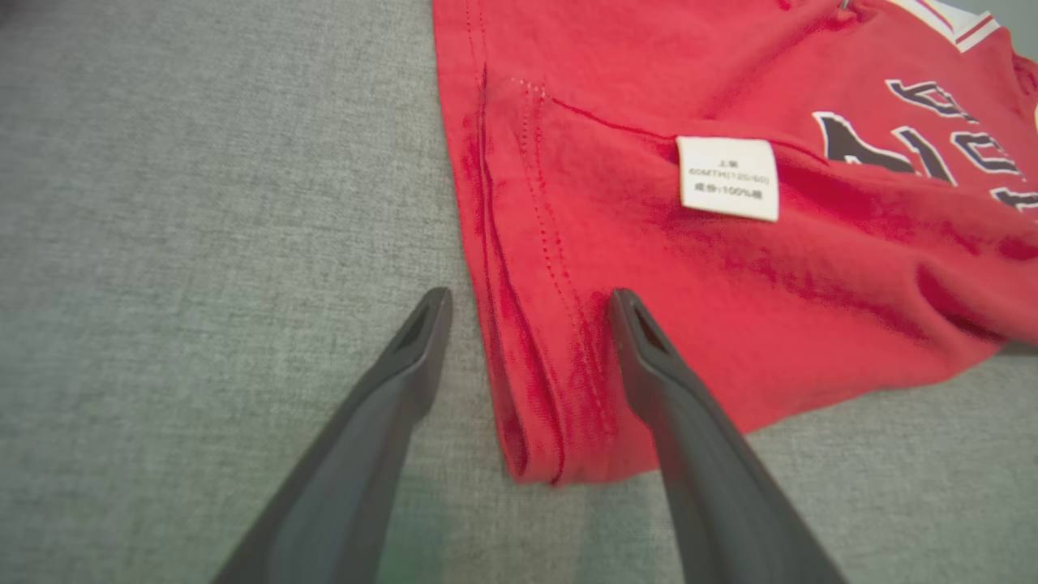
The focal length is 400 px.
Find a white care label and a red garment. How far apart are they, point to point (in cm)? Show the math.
White care label: pixel (730, 175), depth ~ 11.1 cm
Red garment: pixel (838, 302), depth ~ 11.8 cm
Difference in the image plane ~ 5.3 cm
Depth difference = 11.8 - 11.1 = 0.7 cm
Total distance = sqrt(difference in the image plane**2 + depth difference**2) = sqrt(5.3**2 + 0.7**2) = 5.3 cm
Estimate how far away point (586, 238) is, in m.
0.112
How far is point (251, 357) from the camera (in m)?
0.087
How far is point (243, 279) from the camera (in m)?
0.092
